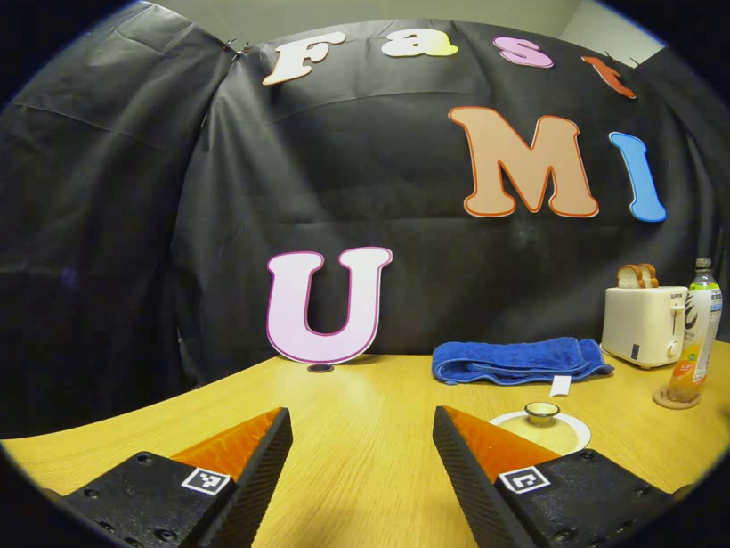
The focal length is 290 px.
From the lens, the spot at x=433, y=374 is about 55.2 cm away.
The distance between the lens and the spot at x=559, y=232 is 63.0 cm.
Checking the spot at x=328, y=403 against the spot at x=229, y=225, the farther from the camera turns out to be the spot at x=229, y=225.
